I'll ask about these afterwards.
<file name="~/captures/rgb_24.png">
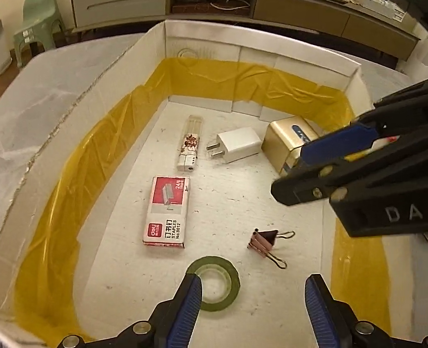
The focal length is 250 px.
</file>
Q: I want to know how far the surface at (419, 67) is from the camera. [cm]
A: roughly 126.1 cm
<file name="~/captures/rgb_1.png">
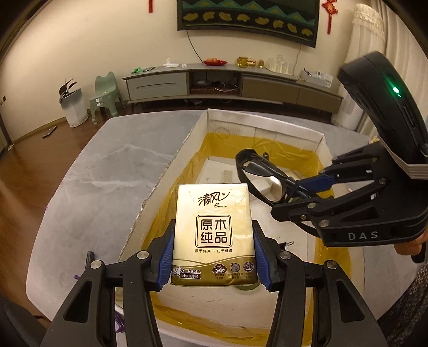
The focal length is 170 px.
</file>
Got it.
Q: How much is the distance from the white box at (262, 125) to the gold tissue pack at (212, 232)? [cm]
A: roughly 22.9 cm
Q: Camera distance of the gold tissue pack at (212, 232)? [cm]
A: roughly 10.1 cm
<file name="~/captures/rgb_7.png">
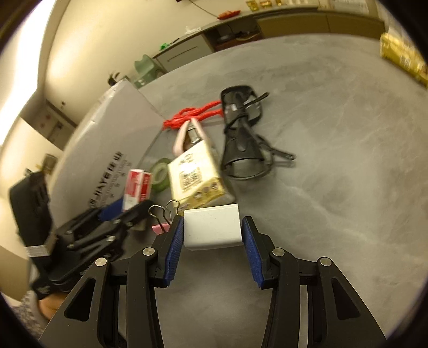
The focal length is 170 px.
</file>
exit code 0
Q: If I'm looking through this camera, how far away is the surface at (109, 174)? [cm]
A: roughly 22.1 cm
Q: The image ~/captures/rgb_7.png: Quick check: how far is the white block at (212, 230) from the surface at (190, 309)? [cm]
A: roughly 9.1 cm
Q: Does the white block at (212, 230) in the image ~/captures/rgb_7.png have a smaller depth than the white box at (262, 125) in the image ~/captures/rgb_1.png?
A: yes
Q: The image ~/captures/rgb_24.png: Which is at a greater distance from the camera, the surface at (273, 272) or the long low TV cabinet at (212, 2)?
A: the long low TV cabinet at (212, 2)
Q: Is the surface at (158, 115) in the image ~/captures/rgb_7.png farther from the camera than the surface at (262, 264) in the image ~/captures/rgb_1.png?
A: yes
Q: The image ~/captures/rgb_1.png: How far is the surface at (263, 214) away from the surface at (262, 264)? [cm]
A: roughly 20.6 cm
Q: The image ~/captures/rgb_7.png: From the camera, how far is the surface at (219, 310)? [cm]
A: roughly 10.7 cm
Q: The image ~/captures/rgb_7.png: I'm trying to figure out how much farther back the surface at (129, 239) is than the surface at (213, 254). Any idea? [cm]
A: roughly 6.2 cm
